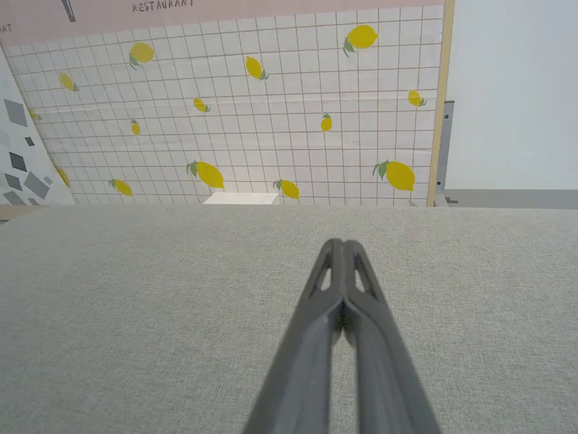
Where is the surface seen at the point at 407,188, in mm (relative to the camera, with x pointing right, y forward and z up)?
(349, 919, 82)

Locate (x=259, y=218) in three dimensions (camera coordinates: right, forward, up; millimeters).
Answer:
(-38, 451, -3)

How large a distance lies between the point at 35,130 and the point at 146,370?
123.6 cm

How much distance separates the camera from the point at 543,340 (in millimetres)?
218

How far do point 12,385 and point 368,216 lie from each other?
1.228 ft

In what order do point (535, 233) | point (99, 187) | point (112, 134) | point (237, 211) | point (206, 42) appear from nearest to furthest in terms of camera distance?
point (535, 233), point (237, 211), point (206, 42), point (112, 134), point (99, 187)

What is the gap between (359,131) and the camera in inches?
34.53

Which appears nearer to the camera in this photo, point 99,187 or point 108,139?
point 108,139

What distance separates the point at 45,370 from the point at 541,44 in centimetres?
117.6

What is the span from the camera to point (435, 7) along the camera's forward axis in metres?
0.694

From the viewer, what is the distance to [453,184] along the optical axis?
105.3 cm

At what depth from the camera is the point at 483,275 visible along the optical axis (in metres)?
0.286

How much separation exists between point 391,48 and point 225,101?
18.30 inches

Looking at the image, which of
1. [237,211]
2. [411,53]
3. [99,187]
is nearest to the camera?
[237,211]

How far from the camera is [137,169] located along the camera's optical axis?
1.150m

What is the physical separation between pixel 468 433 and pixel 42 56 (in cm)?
132.0

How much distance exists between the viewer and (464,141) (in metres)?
0.977

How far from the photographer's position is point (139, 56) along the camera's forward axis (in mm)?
943

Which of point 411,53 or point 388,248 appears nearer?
point 388,248

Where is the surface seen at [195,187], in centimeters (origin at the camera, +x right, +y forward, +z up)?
(-30.0, 112.4, 9.6)

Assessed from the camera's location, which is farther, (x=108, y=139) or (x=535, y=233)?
(x=108, y=139)

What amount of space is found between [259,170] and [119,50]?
0.495 meters

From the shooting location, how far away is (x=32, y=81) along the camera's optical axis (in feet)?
3.534
